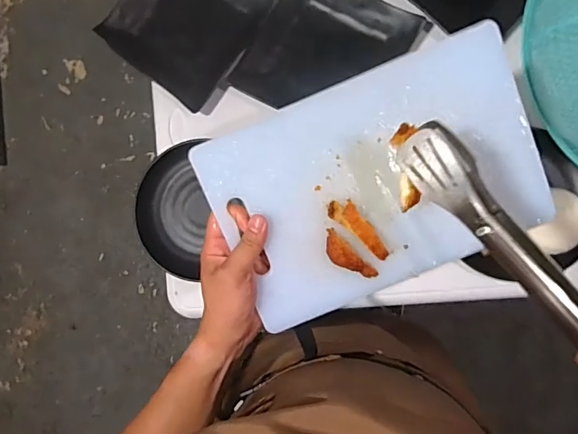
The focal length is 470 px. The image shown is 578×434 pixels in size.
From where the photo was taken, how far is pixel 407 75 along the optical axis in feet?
1.404

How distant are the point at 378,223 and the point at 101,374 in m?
1.280

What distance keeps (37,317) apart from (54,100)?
70.3 cm

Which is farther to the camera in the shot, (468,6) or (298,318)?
(468,6)

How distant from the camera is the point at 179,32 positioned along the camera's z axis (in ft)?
2.546

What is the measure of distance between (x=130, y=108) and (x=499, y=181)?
4.178ft

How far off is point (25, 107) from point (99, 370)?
0.879m

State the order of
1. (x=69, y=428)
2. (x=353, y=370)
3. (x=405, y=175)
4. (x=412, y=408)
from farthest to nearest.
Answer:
(x=69, y=428), (x=353, y=370), (x=405, y=175), (x=412, y=408)

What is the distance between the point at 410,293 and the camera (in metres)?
0.727

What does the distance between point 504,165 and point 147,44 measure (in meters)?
0.587

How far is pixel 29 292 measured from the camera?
4.758 feet

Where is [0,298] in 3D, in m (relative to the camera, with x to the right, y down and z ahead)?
(-0.941, 0.267, 1.440)

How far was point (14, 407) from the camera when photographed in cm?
142.9

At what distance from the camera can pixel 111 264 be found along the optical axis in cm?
145.8

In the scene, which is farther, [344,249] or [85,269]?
[85,269]

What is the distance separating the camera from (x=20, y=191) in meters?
1.473

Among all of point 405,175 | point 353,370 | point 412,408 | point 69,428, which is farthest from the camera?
point 69,428

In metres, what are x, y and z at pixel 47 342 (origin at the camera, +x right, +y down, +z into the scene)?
(-0.769, 0.400, 1.409)

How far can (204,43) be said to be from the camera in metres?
0.774

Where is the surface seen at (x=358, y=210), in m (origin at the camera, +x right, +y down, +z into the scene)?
(0.061, -0.004, 0.423)

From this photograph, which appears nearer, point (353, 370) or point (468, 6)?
point (353, 370)

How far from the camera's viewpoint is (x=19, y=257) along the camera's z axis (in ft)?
4.724

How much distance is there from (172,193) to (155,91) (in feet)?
0.566
